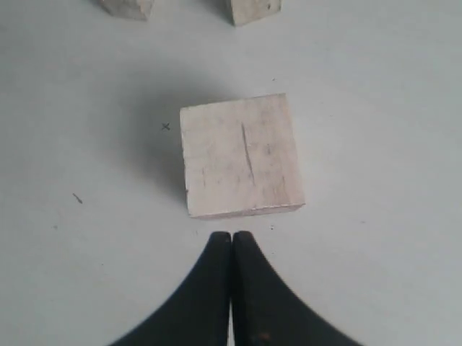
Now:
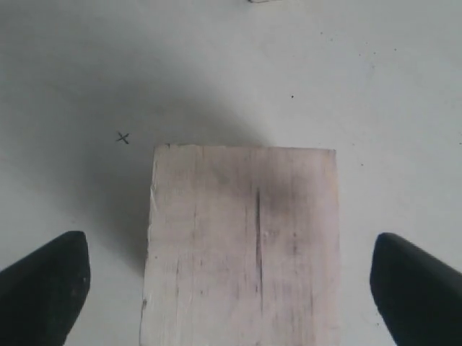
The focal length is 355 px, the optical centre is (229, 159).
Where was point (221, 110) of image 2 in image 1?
[225, 98]
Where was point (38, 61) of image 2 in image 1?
[106, 90]
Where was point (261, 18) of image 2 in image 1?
[243, 33]
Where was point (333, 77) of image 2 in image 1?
[299, 61]
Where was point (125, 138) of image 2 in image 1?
[167, 126]
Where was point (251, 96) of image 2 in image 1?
[244, 85]
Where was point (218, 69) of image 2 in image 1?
[219, 72]
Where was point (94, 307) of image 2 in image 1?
[163, 237]
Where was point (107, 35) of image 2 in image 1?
[145, 65]
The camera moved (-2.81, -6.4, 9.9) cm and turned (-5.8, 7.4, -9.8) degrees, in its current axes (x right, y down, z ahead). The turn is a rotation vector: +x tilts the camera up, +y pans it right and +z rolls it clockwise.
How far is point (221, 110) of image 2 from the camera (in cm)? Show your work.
Same point in image 1: (225, 98)
Lens distortion: small
Without the rotation = (225, 98) rotated by (5.8, -7.4, 9.8) degrees = (192, 56)
Parallax in y = 56 - 110 = -54 px
Pixels from centre = 56 - 159 = -103 px
Depth = (focal length * move down - pixels from centre * move ahead) / parallax = (355 * (-6.4) - (-103) * 9.9) / (-54) = (-2272 - (-1019.7)) / (-54) = -1252.3 / (-54) = 23.2 cm
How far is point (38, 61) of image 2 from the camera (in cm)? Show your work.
Same point in image 1: (106, 90)
Lens distortion: small
Without the rotation = (106, 90) rotated by (5.8, -7.4, 9.8) degrees = (66, 21)
Parallax in y = 21 - 61 = -40 px
Pixels from centre = 21 - 159 = -138 px
Depth = (focal length * move down - pixels from centre * move ahead) / parallax = (355 * (-6.4) - (-138) * 9.9) / (-40) = (-2272 - (-1366.2)) / (-40) = -905.8 / (-40) = 22.6 cm
